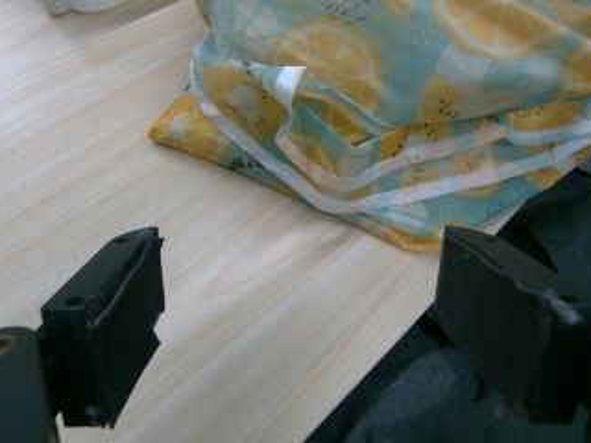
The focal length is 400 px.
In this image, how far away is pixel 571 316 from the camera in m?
0.07

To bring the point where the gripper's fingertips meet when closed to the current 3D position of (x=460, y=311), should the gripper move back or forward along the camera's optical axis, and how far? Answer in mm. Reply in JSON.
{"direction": "back", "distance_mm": 21}

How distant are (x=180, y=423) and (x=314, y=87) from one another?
13.5 cm

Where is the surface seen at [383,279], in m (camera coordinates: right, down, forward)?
(0.039, 0.026, 0.183)

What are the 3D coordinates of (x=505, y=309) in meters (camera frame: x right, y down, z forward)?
(0.039, 0.017, 0.078)

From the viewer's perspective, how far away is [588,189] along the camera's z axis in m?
0.30

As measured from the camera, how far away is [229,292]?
168mm

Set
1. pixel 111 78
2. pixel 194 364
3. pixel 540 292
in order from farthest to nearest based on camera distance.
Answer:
pixel 111 78 → pixel 194 364 → pixel 540 292

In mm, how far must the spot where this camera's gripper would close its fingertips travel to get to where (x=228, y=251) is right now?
71

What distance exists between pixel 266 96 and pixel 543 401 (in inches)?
5.30

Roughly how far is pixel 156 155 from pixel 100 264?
5.00 inches

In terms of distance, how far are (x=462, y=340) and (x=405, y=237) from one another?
10.0cm

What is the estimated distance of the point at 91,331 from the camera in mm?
64

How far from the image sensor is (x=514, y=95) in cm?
15.5

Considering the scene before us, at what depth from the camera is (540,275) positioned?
3.03 inches

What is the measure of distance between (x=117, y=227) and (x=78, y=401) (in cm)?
11.8

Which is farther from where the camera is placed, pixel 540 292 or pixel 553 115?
pixel 553 115

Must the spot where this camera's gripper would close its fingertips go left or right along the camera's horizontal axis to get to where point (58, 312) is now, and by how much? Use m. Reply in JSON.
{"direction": "left", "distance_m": 0.041}

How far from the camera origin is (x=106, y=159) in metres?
0.19

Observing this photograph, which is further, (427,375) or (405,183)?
(427,375)

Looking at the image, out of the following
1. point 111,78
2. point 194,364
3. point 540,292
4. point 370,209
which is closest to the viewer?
point 540,292

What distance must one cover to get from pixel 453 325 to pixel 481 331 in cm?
1.1

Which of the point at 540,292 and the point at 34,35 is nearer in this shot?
the point at 540,292

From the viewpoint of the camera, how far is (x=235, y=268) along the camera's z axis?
174 millimetres

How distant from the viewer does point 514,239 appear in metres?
0.28

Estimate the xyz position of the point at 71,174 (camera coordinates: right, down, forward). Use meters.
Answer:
(-0.106, -0.022, 0.183)

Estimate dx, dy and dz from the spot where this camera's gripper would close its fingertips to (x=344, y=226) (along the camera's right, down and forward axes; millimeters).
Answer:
(21, -5, 79)
